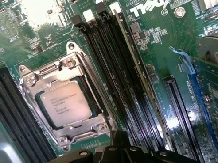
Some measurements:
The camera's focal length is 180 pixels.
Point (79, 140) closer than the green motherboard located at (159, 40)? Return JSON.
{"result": false}
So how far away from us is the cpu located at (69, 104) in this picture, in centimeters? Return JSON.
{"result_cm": 16.4}
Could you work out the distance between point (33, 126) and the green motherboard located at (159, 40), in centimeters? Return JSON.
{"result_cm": 15.2}
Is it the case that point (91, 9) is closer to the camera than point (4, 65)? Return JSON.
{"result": true}
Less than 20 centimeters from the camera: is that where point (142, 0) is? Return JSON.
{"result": true}
